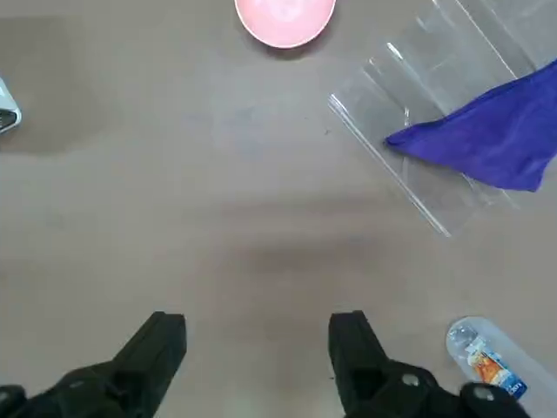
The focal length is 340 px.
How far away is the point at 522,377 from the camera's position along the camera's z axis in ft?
1.444

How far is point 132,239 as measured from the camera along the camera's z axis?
56.2 centimetres

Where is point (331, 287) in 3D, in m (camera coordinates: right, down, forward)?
(0.085, 0.127, 0.570)

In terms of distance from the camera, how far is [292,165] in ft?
1.748

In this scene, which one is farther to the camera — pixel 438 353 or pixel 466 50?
pixel 438 353

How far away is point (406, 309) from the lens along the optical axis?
575mm

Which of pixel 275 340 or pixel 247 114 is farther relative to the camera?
pixel 275 340

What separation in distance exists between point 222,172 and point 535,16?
515mm

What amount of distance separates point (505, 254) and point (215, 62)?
558 millimetres

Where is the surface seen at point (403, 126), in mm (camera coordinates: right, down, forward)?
(189, -133, 518)

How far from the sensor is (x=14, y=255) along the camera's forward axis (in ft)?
1.874

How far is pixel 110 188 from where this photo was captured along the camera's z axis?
21.51 inches

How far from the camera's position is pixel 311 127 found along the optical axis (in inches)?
20.52

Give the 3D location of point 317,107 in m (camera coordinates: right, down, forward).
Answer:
(0.055, -0.161, 0.516)

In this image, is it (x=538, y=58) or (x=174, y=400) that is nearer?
(x=538, y=58)

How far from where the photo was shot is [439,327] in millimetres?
579

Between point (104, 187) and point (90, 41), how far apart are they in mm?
222

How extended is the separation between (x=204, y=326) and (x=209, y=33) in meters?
0.475

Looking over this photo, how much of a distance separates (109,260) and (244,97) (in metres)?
0.353

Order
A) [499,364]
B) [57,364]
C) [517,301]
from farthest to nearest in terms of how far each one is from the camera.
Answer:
[57,364] > [517,301] > [499,364]

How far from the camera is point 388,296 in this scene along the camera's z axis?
0.571 meters

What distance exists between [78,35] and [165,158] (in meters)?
0.220

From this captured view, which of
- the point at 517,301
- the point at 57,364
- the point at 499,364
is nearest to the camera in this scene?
the point at 499,364
